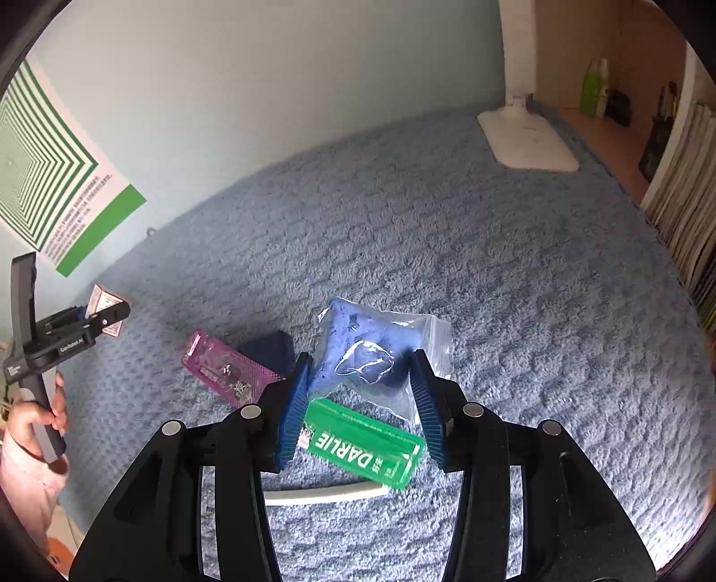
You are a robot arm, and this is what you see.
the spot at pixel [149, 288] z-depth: 34.5 cm
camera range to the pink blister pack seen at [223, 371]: 20.4 cm
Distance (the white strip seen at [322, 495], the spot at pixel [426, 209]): 26.3 cm
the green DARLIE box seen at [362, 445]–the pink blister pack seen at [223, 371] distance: 12.9 cm
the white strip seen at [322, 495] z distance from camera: 16.1 cm
